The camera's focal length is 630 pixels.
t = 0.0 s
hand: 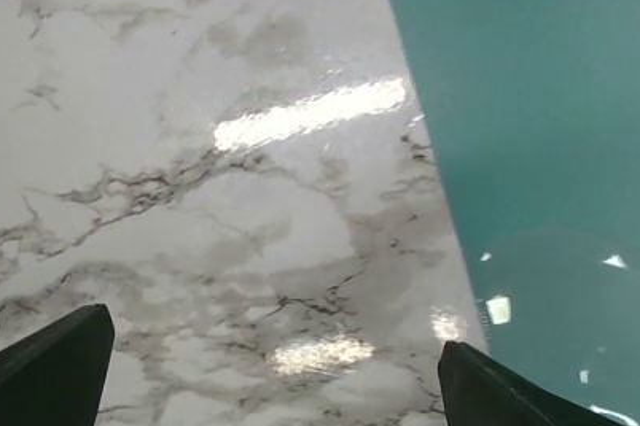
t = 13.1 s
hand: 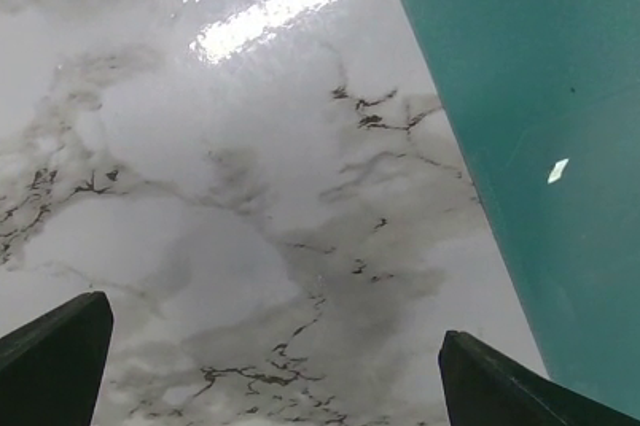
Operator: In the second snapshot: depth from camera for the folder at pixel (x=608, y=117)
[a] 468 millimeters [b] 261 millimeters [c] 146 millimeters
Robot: c
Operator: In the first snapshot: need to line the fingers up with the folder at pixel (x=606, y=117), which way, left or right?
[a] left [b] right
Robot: b
